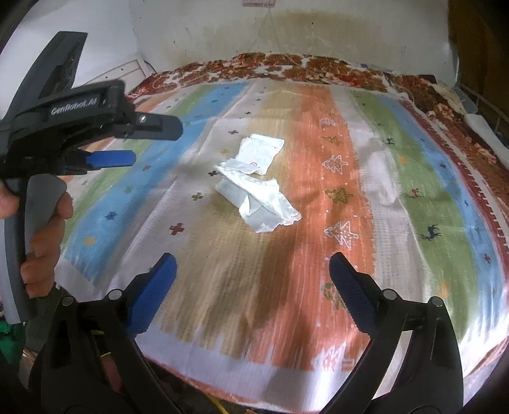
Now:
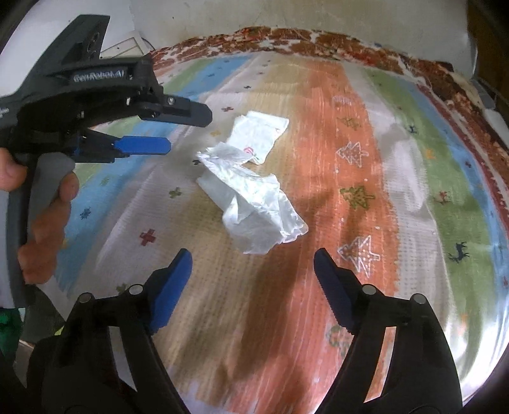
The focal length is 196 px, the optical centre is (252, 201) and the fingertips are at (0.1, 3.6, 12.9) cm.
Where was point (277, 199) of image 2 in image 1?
[278, 198]
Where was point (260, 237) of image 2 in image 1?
[267, 223]
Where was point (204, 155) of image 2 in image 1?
[220, 168]
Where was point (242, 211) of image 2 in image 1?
[252, 207]
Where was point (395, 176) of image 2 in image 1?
[370, 179]
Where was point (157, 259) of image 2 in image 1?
[187, 243]
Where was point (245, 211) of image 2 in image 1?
[254, 207]
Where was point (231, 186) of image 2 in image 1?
[244, 188]
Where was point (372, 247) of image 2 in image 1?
[351, 229]
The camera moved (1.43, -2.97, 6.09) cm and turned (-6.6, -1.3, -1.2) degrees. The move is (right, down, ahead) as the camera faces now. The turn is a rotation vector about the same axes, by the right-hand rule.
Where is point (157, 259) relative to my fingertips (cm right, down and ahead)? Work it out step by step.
Same point in image 1: (187, 243)
Lens distortion: too large to triangulate
Depth by eye ~ 15.4 cm
Right of the camera ~ -8.4 cm
Down from the camera ~ 5.1 cm
From the fingertips = (right, down, depth) - fingertips = (-8.4, 5.1, 15.4) - (0.1, 3.6, 12.9) = (-8.5, 1.5, 2.5) cm
Between the fingers? no
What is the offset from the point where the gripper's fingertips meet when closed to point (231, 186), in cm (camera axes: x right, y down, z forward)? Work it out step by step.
Same point in image 1: (244, 188)
Lens distortion: small
With the camera's turn undone = (244, 188) rotated by (6.6, 1.3, 1.2) degrees = (249, 165)
Parallax in y = 165 - 186 = -21 px
Pixels from centre = 165 - 201 = -36 px
Depth = (focal length * move down - pixels from centre * move ahead) / parallax = (196 * (-2.97) - (-36) * 6.09) / (-21) = (-582.12 - (-219.24)) / (-21) = -362.88 / (-21) = 17.3 cm
Right of the camera = (x - centre x) * depth / focal length = (231 - 252) * 17.3 / 196 = -1.9 cm
Down from the camera = (y - centre y) * depth / focal length = (186 - 201) * 17.3 / 196 = -1.3 cm
From the fingertips = (right, down, depth) - fingertips = (-1.9, -1.3, 17.3) - (0.1, 3.6, 12.9) = (-2.0, -4.9, 4.4) cm
Between the fingers? no
